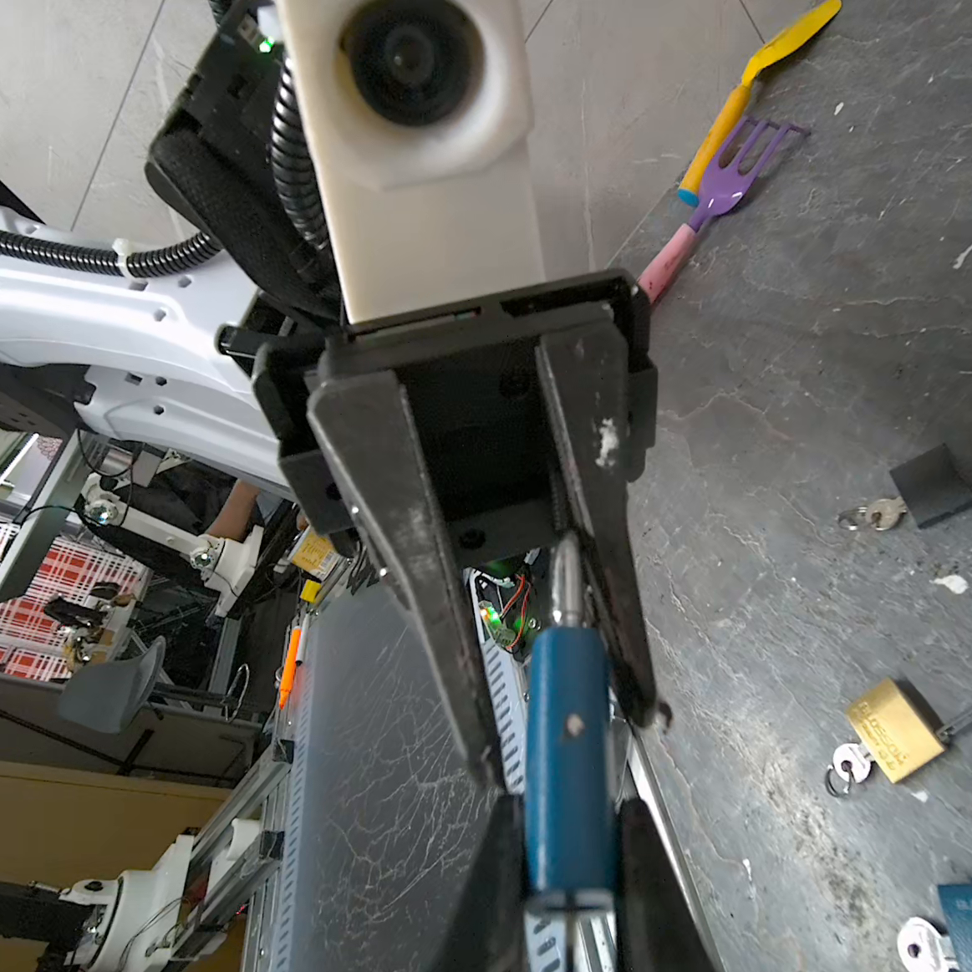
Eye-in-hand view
**Would rotating the camera to the right push the padlock further from the centre of view?
[A] no
[B] yes**
[A]

**Scrolling through this picture from its lower end, which of the key located at (886, 510) or the padlock do you come across first?
[A] the padlock
[B] the key**
[A]

